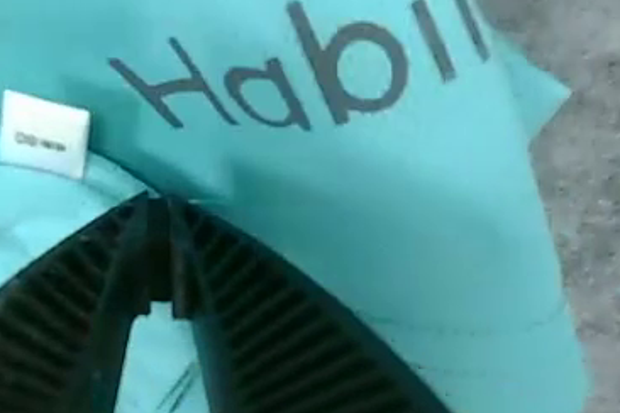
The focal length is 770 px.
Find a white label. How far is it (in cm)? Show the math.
Location: (44, 134)
Opposite edges: (1, 125), (86, 145)
Apparent size = sqrt((86 - 1)^2 + (145 - 125)^2) = 87 px
True size: about 1.6 cm
Distance from the camera = focal length * true size / apparent size = 770 * 1.6 / 87 = 14.2 cm
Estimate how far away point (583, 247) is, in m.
0.169
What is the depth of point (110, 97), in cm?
13.6
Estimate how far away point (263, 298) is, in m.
0.106
